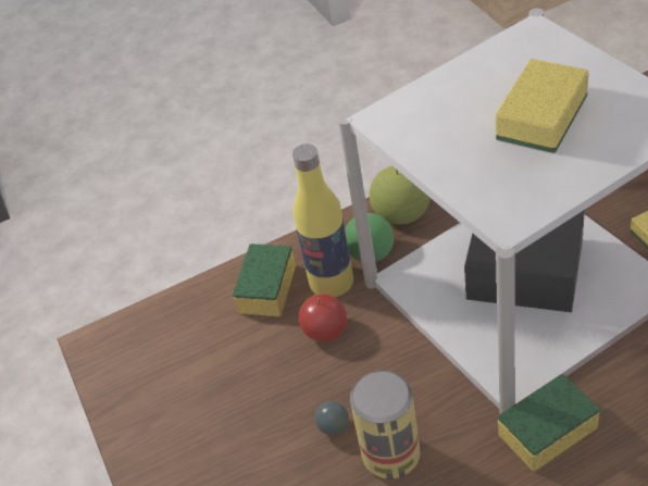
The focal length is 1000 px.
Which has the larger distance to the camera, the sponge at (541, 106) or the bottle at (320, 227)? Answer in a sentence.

Of the sponge at (541, 106) and the bottle at (320, 227), the camera is farther from the bottle.

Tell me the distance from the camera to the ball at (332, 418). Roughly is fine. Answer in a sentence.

The ball at (332, 418) sits 1143 mm from the camera.

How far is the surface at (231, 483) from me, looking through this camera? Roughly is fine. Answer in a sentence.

From where the picture was taken, the surface at (231, 483) is about 1145 mm away.

